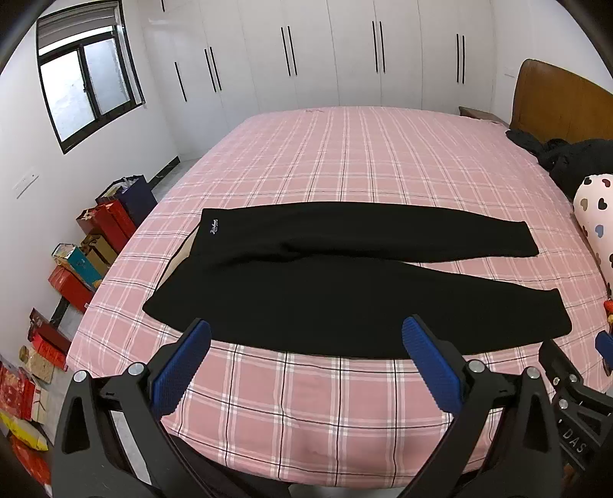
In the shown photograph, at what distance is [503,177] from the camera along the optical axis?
0.60 metres

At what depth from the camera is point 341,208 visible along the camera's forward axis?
54.3 centimetres

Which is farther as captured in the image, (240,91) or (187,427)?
(240,91)

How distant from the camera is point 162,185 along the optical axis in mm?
2132

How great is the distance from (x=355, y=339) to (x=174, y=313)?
1.106ft

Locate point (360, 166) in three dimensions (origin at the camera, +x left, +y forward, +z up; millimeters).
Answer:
(-169, 696, 259)

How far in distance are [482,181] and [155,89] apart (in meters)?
2.97

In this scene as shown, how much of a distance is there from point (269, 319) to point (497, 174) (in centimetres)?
88.9

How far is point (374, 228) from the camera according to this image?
19.11 inches

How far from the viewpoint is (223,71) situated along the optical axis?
1.66 m

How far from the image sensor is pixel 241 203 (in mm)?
630

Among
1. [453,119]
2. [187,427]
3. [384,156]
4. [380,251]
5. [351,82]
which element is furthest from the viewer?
[351,82]

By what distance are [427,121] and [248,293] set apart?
1.26m

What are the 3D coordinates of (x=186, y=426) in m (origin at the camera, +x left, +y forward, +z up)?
(0.187, 0.254, -0.278)

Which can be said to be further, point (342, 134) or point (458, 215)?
point (342, 134)

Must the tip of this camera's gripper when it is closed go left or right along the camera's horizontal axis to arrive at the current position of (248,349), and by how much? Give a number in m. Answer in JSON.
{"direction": "left", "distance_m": 0.093}

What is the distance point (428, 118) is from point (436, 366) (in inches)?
57.02

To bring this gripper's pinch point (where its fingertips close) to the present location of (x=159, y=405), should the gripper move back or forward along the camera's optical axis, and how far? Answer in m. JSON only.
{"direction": "back", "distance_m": 0.076}

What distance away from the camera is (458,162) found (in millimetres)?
678

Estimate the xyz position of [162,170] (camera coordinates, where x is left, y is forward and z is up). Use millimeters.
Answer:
(1631, 2210, 892)

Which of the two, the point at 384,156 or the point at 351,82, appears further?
the point at 351,82

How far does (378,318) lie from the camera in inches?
13.87

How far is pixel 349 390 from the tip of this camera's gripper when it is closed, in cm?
23.8

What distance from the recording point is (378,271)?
0.41m

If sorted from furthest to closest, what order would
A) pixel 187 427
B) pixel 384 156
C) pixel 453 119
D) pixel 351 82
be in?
pixel 351 82
pixel 453 119
pixel 384 156
pixel 187 427

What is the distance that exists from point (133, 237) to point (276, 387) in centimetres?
63.0

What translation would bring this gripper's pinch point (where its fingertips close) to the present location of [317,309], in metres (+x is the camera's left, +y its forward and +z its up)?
(-0.018, 0.247, -0.065)
